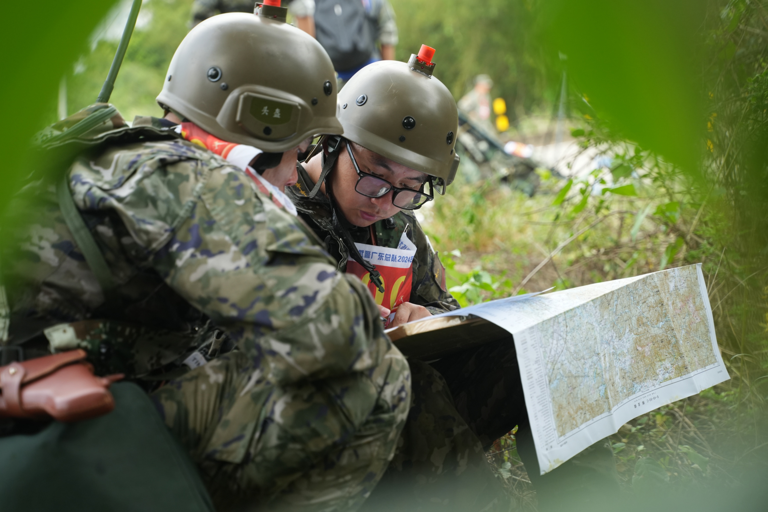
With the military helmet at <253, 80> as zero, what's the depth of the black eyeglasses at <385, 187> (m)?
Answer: 0.29
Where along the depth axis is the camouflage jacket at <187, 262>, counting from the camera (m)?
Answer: 1.19
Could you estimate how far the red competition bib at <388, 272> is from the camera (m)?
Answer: 1.75
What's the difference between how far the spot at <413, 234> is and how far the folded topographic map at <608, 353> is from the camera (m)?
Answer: 0.36
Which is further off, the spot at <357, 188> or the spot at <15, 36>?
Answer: spot at <357, 188>
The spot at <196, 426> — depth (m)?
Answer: 1.24
